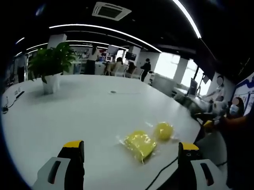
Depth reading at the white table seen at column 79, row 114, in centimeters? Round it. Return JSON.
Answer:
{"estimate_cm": 30}
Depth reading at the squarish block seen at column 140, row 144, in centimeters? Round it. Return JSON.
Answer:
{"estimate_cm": 22}
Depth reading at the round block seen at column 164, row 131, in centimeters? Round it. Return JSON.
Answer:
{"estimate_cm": 30}
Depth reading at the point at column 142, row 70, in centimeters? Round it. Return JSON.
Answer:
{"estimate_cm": 307}
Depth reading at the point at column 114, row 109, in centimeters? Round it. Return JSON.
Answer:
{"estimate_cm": 41}
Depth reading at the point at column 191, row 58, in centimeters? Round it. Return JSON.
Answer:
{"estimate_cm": 332}
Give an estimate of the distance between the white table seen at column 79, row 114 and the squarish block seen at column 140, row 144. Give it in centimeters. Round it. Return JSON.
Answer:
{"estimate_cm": 27}
